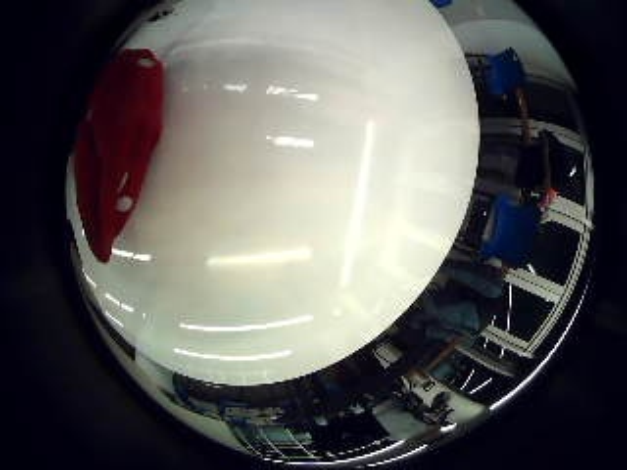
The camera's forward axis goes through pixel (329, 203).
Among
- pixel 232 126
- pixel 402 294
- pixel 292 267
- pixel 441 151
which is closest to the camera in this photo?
pixel 232 126

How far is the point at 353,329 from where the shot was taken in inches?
5.63

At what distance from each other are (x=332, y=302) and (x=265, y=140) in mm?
136

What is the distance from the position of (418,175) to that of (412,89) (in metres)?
0.086

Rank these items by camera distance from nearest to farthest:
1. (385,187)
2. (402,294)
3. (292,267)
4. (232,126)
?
(232,126) → (292,267) → (385,187) → (402,294)

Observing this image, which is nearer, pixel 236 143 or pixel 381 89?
pixel 236 143

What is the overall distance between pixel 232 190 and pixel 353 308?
0.153 meters

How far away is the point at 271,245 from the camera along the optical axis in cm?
8.3

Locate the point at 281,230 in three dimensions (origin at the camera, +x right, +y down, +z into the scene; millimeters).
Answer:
(-30, 18, 84)

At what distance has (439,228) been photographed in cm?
17.8

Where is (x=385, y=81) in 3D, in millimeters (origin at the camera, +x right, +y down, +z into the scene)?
(44, -97, 94)

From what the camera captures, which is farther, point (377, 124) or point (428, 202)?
point (428, 202)

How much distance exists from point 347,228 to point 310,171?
0.048 meters

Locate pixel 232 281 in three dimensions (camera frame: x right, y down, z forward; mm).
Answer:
(-63, 52, 75)

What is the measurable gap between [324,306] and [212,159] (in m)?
0.137

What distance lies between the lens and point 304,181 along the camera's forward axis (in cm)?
8.4

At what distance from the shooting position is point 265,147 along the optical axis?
0.071m

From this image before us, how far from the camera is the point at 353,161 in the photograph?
0.096 metres

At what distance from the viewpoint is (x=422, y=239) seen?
15.9cm

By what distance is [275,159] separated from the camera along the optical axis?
7.5cm

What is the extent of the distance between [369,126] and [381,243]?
0.319ft

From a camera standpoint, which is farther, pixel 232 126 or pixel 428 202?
pixel 428 202

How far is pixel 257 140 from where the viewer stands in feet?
0.225
